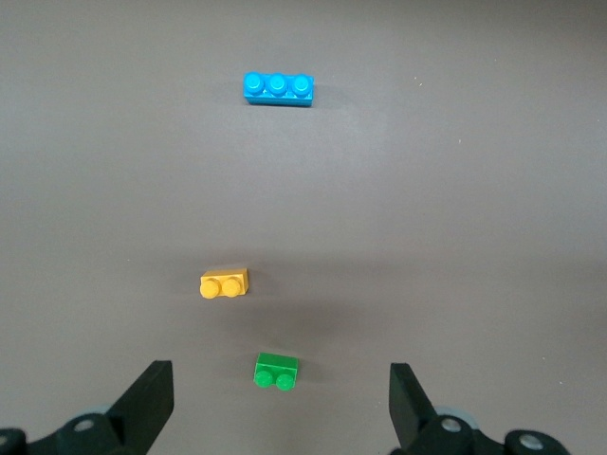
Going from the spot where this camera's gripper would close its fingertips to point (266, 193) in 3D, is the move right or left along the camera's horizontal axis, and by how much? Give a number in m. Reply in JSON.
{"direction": "left", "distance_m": 0.050}

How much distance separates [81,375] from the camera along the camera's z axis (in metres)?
0.588

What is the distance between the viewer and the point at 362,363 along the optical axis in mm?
593

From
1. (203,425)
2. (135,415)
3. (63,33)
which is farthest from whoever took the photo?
(203,425)

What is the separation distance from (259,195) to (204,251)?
12.1 centimetres

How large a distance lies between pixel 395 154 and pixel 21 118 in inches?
21.68

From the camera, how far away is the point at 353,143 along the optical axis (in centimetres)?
54.5

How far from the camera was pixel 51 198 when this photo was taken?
1.799ft

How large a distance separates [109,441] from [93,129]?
21.68 inches

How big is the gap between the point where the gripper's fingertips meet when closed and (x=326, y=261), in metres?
0.407

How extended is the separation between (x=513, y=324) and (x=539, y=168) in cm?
25.0

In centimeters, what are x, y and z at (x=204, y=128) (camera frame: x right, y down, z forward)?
(-15.0, -15.2, 53.8)

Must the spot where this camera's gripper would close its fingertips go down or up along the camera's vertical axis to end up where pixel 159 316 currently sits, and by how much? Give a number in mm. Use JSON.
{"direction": "down", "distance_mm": 71}

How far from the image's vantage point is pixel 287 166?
1.798ft

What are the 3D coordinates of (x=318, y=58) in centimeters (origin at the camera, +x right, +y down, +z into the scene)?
(1.7, -25.0, 52.8)

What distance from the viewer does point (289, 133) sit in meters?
0.542

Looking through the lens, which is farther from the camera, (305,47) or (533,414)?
(533,414)

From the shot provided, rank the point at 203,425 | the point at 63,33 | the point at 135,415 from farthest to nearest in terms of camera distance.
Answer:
1. the point at 203,425
2. the point at 63,33
3. the point at 135,415

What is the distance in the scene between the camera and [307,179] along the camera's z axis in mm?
551

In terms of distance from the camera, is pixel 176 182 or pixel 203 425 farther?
pixel 203 425

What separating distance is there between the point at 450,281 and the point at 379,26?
39.6cm

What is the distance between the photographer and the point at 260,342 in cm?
58.5

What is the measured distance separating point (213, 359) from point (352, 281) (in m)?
0.255

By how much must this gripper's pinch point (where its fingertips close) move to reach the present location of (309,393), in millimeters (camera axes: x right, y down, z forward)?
(16, 203, 434)

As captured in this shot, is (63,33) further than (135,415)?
Yes

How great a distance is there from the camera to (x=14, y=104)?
1.735 ft

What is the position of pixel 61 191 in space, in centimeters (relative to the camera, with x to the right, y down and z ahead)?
(-36.8, -6.0, 54.7)
